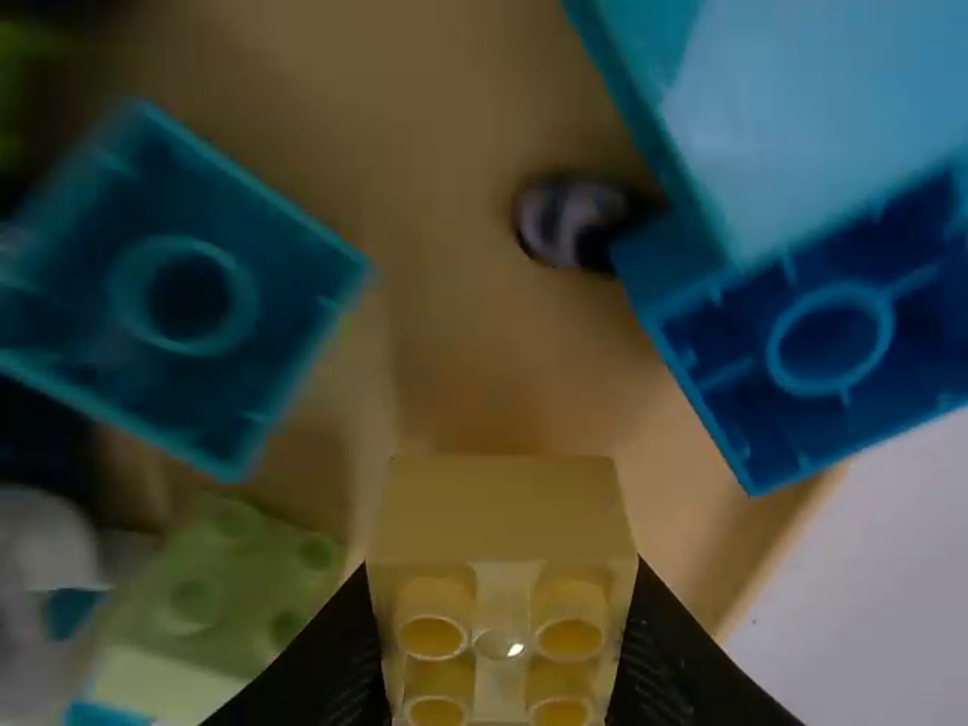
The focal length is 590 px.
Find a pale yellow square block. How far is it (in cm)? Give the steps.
Location: (502, 563)
Edge pixels: (371, 591), (631, 591)
Apparent size = 631 − 371 = 260 px
Actual size ≈ 3.2 cm
Depth = focal length × actual size ÷ apparent size = 590 × 3.2 ÷ 260 = 7.3 cm
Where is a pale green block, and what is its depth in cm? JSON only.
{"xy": [236, 583], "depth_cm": 9.5}
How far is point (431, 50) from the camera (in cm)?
7.5
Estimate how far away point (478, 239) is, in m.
0.089
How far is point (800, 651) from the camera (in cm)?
14.8
